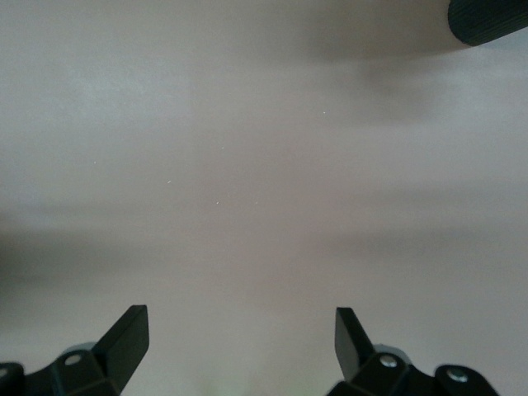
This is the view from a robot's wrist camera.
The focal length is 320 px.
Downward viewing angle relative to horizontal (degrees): 78
